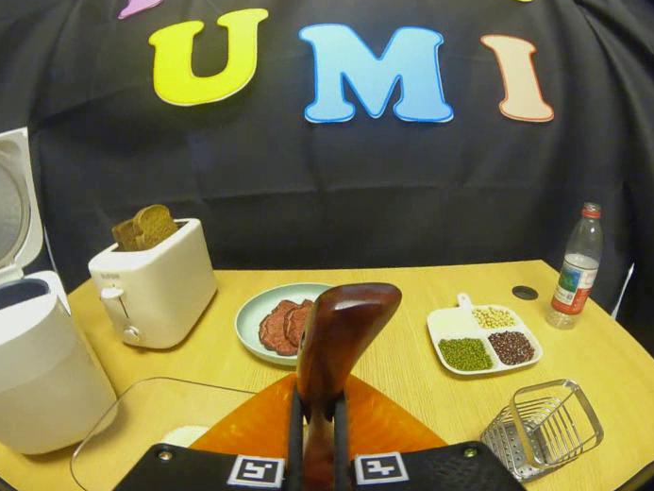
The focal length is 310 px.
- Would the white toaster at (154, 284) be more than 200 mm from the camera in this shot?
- yes
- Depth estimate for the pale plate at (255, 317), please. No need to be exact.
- 477 mm
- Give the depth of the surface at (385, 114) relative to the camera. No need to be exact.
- 625 mm
